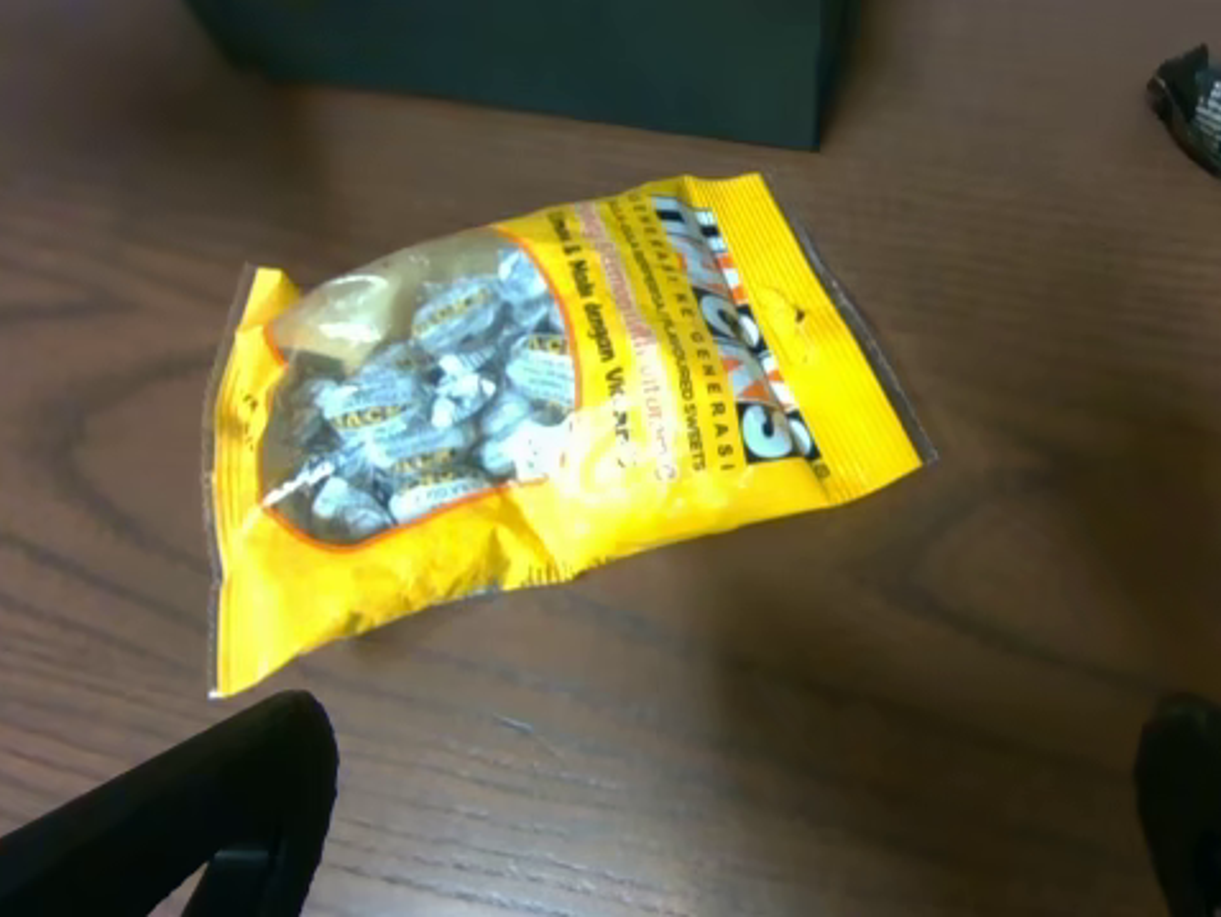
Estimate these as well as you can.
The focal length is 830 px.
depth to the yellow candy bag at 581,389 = 18.8 centimetres
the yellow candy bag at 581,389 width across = 9.0 centimetres
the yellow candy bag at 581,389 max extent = 16.6 centimetres
